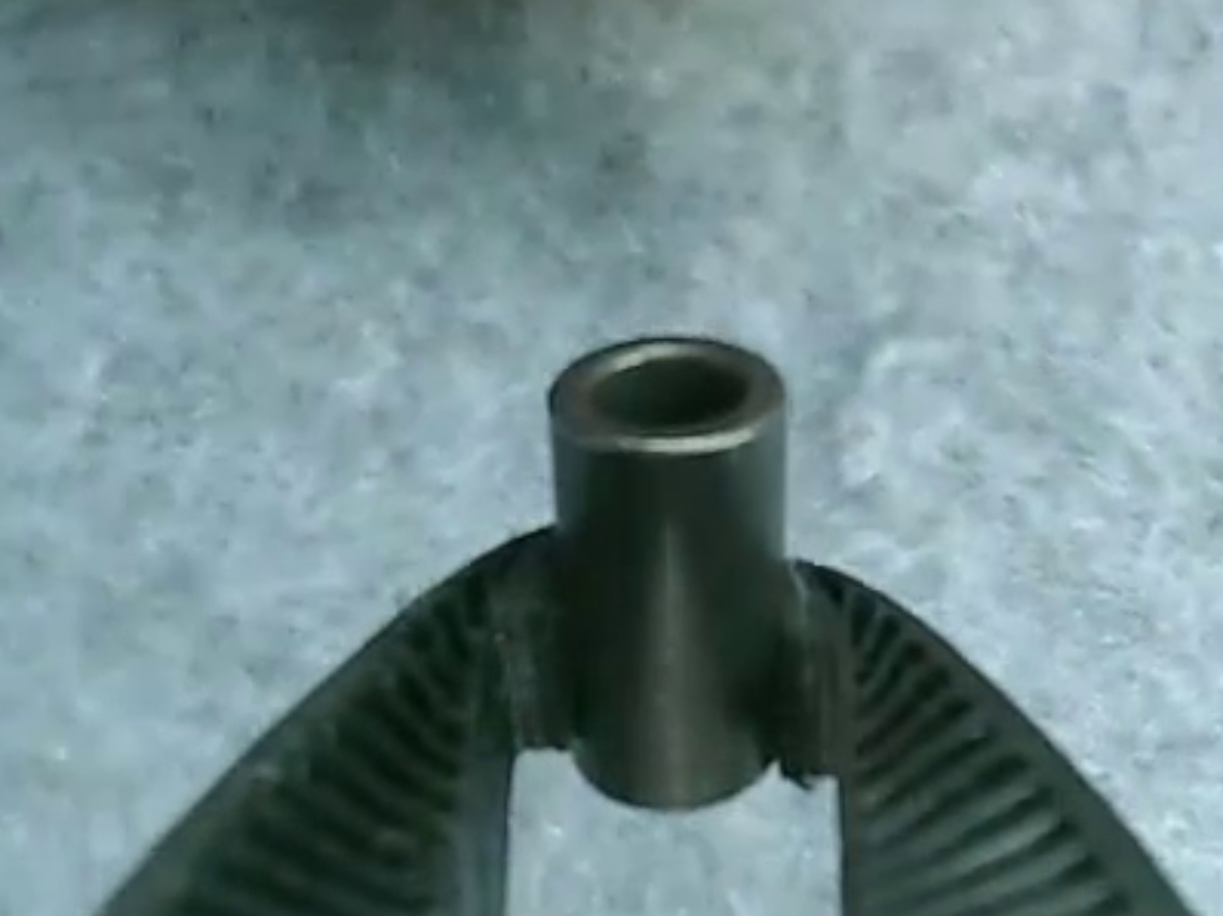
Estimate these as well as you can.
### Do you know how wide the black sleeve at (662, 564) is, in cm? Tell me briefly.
To grasp the black sleeve at (662, 564), the gripper must open about 1.9cm.

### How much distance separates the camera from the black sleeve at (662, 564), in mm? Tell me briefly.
The distance from the camera to the black sleeve at (662, 564) is 105mm.

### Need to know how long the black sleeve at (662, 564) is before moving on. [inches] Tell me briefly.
Taking its longest dimension, the black sleeve at (662, 564) measures about 1.5in.

